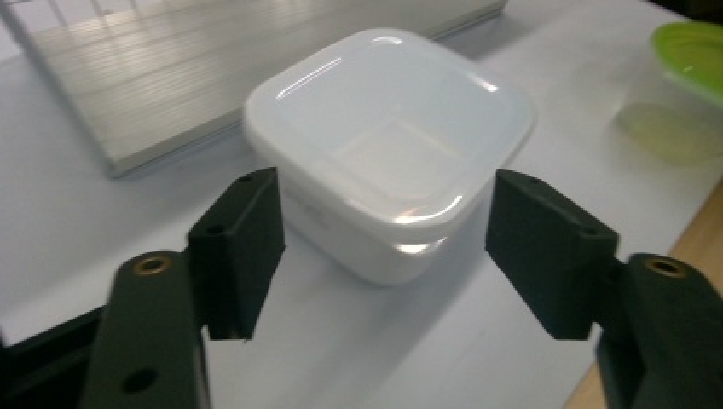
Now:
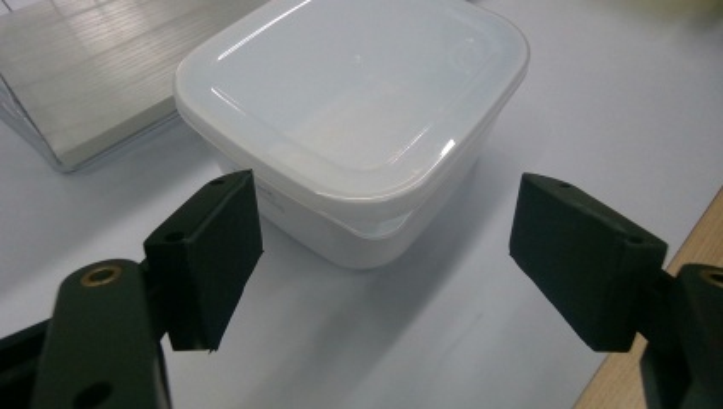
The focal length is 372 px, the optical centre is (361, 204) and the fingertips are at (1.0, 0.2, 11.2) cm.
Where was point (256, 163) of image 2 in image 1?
[303, 175]
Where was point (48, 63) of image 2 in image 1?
[99, 77]
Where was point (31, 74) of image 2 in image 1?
[85, 85]
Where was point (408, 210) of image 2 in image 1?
[437, 238]
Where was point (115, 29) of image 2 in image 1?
[159, 53]
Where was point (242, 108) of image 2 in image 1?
[302, 131]
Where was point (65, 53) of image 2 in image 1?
[115, 70]
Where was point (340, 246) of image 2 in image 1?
[369, 262]
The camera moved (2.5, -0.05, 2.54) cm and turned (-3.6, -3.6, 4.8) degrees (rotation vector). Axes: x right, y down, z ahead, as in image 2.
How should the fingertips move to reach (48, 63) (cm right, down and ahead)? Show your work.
Match in image 1: (99, 77)
Lens distortion: small
Corrected for the turn = (99, 77) rotated by (3.6, 3.6, -4.8) degrees = (117, 78)
Disparity in x = 117 - 48 = 69 px
Pixels from centre = 117 - 361 = -244 px
Depth = (focal length × move right - pixels from centre × move ahead) / disparity = (372 × 2.5 - (-244) × 2.54) / 69 = (930 - (-619.76)) / 69 = 1549.76 / 69 = 22.5 cm
Right of the camera ≈ -19.2 cm
Down from the camera ≈ -8.6 cm
Offset = (right, down, depth) - fingertips = (-19.2, -8.6, 22.5) - (1.0, 0.2, 11.2) = (-20.2, -8.8, 11.3) cm
Would closing now pinch that exact spot? no
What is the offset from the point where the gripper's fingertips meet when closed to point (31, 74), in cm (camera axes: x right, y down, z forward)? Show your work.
Match in image 1: (85, 85)
Lens distortion: small
Corrected for the turn = (85, 85) rotated by (3.6, 3.6, -4.8) degrees = (105, 87)
Disparity in x = 105 - 31 = 74 px
Pixels from centre = 105 - 361 = -256 px
Depth = (focal length × move right - pixels from centre × move ahead) / disparity = (372 × 2.5 - (-256) × 2.54) / 74 = (930 - (-650.24)) / 74 = 1580.24 / 74 = 21.4 cm
Right of the camera ≈ -19.2 cm
Down from the camera ≈ -7.6 cm
Offset = (right, down, depth) - fingertips = (-19.2, -7.6, 21.4) - (1.0, 0.2, 11.2) = (-20.2, -7.8, 10.2) cm
Would closing now pinch that exact spot? no
